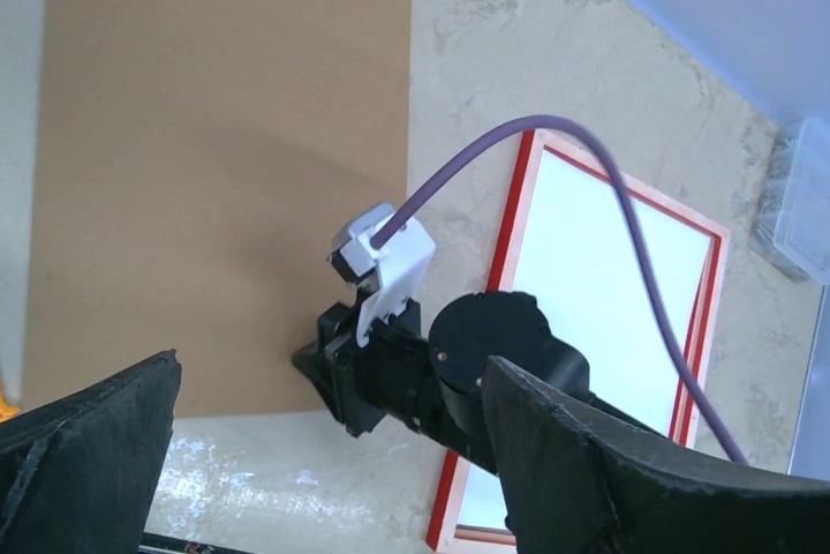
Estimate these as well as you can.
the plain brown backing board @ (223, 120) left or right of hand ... Left
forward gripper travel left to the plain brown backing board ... 11.5 in
